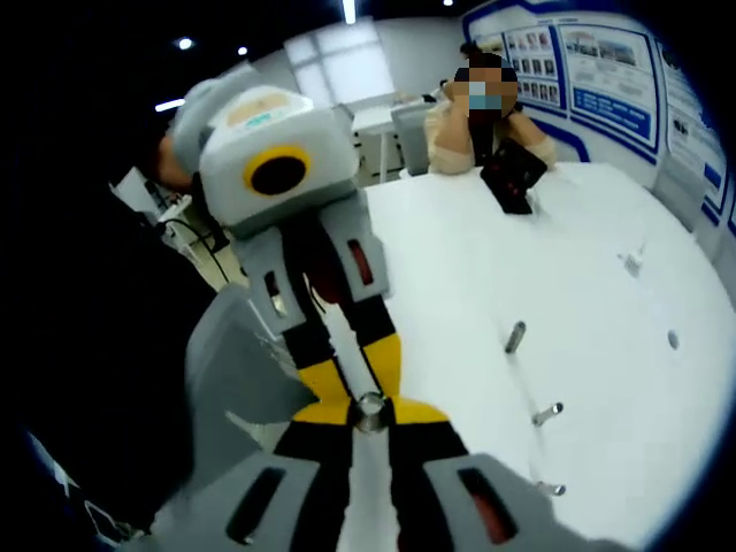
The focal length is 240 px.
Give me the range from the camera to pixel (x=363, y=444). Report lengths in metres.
Approximately 0.233 m.
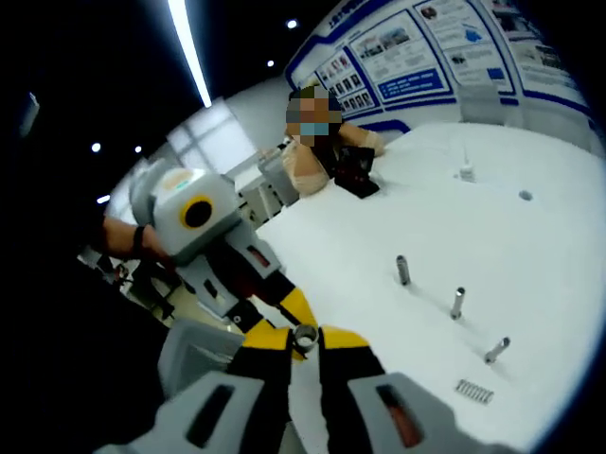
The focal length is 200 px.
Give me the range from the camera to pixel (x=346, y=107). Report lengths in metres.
Approximately 2.927 m.
